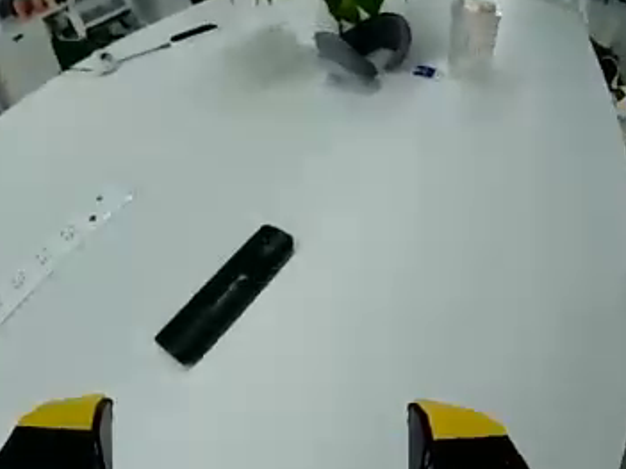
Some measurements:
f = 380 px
### If the white power strip is to end up where the black remote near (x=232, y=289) is now, must it go left or right in the camera view?
right

### A hand sweeping in sideways from the left side of the frame would come level with which one first, the white power strip or the black remote?
the white power strip

